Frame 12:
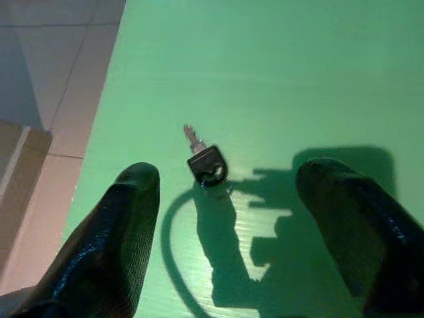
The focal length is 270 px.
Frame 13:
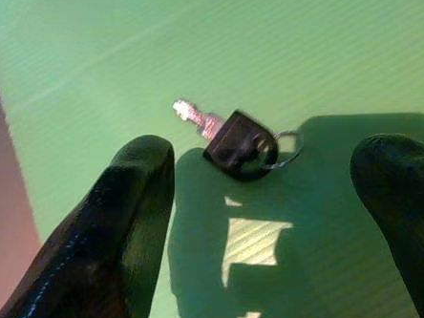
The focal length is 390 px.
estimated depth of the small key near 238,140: 12.8 cm
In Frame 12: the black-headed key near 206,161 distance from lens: 15.2 cm
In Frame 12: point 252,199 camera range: 14.3 cm
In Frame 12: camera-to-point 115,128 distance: 17.4 cm
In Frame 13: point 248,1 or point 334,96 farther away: point 248,1
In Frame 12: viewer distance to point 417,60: 14.6 cm
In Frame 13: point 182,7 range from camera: 15.5 cm
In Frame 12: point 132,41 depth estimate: 19.3 cm
